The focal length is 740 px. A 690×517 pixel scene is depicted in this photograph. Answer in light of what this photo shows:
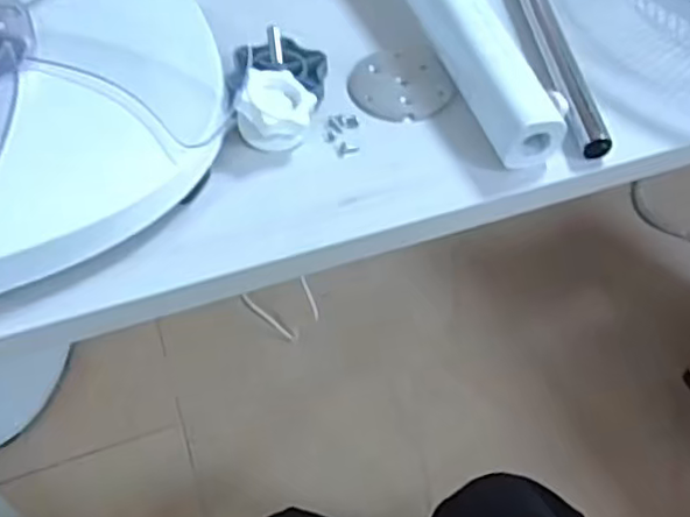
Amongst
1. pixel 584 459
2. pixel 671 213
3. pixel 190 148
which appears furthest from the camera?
pixel 671 213

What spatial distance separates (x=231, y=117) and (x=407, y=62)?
0.498 feet

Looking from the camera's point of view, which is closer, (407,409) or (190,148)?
(190,148)

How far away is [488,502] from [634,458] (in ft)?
2.118

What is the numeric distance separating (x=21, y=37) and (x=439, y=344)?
877 millimetres

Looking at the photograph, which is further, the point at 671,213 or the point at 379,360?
the point at 671,213

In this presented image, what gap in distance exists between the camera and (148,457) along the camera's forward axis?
1.188 metres

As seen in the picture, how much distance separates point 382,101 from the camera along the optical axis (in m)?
0.582

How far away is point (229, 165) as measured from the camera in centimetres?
54.4

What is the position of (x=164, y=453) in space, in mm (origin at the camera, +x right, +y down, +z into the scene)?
(-273, 306, 1195)

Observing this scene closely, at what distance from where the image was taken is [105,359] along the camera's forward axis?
4.200 feet

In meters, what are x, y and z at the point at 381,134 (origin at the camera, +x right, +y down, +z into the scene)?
(0.030, -0.093, 0.559)

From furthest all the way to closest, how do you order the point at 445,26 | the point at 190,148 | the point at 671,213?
1. the point at 671,213
2. the point at 445,26
3. the point at 190,148

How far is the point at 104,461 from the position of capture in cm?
117.4

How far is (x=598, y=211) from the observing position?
1281 millimetres

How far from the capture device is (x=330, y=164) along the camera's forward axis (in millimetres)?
545

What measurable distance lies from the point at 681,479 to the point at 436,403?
16.71 inches

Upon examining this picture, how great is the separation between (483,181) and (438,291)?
0.753m

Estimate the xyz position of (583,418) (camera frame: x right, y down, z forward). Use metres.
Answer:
(0.415, 0.278, 1.229)

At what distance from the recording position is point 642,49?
60.2 cm

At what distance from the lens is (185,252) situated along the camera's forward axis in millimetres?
511

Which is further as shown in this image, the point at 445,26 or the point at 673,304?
the point at 673,304

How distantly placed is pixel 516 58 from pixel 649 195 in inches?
39.20
